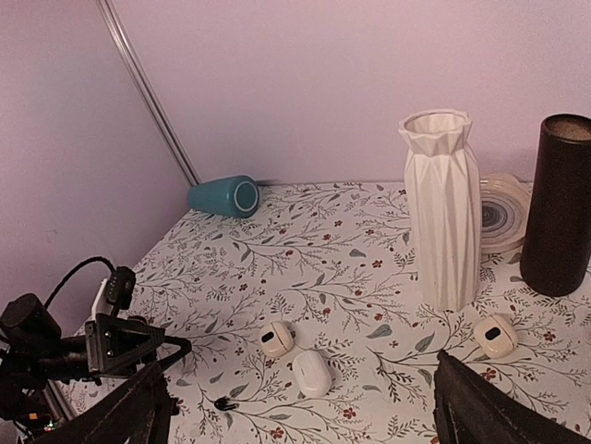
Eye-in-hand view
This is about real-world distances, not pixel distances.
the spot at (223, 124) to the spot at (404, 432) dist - 29.7 inches.
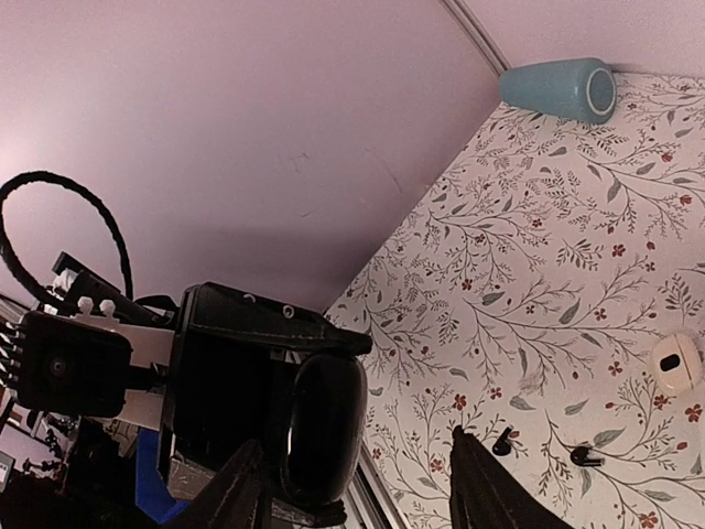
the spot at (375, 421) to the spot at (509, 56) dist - 29.0 inches.
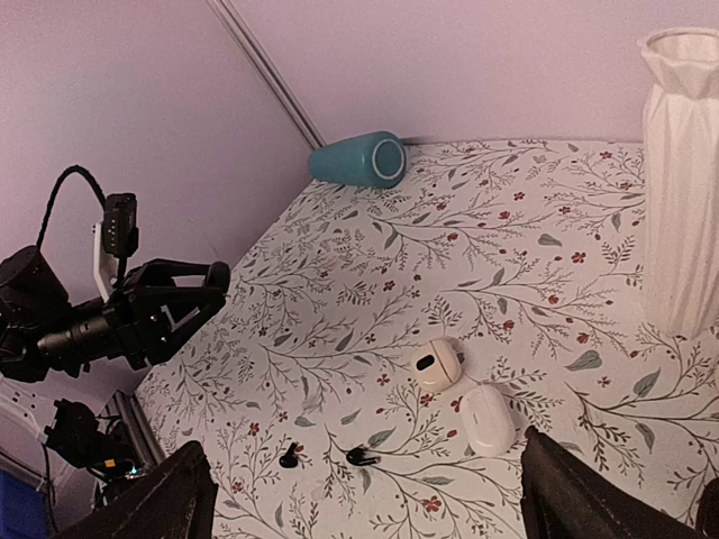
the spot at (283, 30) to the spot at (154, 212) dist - 17.8 inches.
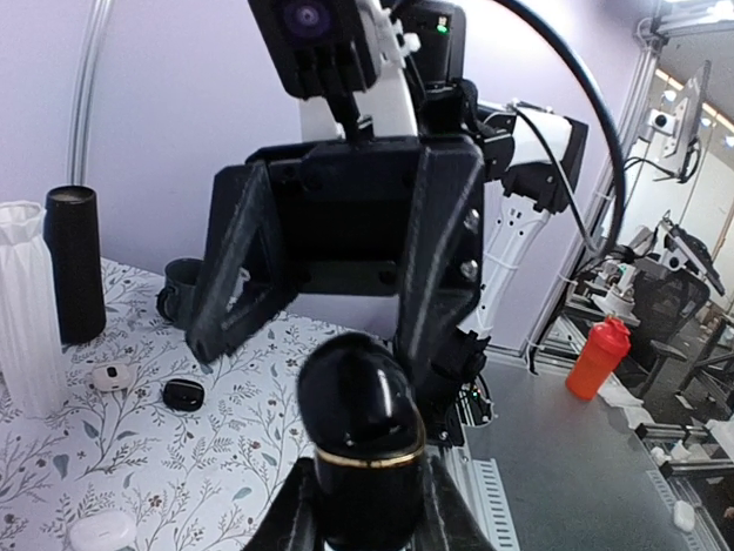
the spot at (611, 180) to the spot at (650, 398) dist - 91.5 inches.
